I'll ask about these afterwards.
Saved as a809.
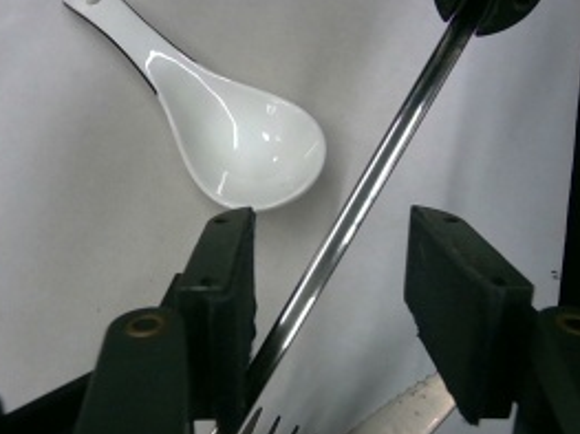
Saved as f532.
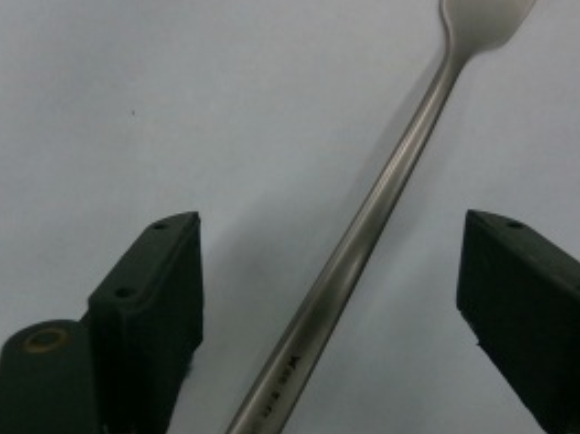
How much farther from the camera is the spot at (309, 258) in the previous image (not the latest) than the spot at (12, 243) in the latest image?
3.5 cm
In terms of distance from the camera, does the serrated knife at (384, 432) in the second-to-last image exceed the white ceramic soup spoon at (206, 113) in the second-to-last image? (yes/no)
no
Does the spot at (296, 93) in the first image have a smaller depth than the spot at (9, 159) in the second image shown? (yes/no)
no
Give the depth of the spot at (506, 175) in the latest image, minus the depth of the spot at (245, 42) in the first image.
-5.5 cm
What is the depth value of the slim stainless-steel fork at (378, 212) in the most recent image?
13.0 cm
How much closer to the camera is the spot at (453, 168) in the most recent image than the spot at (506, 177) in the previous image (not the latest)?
3.6 cm
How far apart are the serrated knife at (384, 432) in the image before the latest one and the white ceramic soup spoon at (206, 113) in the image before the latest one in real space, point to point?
11.6 cm
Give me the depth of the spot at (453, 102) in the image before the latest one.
17.6 cm
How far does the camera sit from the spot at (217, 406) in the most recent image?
13.1 cm
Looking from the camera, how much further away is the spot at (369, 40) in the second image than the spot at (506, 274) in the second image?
4.3 cm
